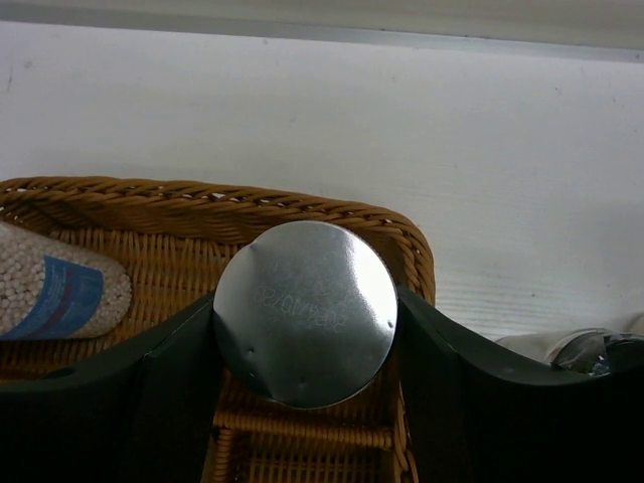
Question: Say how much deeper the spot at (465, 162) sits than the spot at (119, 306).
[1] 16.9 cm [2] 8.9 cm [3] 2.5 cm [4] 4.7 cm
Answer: 4

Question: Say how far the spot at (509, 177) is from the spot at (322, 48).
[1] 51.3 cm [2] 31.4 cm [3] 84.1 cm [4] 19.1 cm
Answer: 4

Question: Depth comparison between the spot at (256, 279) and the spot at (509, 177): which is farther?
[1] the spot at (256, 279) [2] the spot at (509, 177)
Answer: 2

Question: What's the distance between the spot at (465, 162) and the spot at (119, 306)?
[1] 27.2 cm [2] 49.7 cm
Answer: 1

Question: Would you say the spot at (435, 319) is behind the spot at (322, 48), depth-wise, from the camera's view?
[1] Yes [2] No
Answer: 2

